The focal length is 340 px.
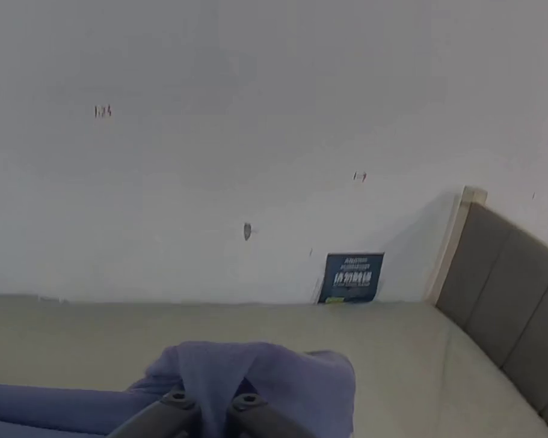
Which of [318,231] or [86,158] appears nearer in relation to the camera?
[86,158]

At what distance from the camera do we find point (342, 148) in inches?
31.55

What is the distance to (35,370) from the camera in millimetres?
501

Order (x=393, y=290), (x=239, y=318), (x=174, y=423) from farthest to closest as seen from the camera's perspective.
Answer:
(x=393, y=290) → (x=239, y=318) → (x=174, y=423)

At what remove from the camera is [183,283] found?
83.8cm

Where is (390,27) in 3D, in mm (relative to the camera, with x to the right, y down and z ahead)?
(293, -455, 718)

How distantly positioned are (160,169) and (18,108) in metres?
0.37

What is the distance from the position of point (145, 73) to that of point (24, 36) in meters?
0.30

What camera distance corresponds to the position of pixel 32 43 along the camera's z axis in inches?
21.92

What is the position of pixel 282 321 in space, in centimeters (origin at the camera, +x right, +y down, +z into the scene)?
(2.4, 24.6, 79.8)

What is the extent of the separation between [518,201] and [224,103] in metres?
1.00

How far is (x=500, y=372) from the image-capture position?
62.1 centimetres

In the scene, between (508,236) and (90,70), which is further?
(508,236)

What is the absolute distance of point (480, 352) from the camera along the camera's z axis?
0.69m

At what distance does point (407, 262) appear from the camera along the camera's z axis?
3.165ft

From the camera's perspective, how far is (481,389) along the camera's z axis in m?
0.58

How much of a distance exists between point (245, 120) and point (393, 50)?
404mm

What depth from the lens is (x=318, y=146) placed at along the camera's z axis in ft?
2.59

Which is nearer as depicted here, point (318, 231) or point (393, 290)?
point (318, 231)

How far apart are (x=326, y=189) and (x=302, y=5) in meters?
0.43

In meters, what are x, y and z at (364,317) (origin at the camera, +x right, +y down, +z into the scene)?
(0.237, 0.249, 0.843)

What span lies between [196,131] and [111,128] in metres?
0.19

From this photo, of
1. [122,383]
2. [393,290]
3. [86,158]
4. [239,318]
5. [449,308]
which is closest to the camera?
[122,383]
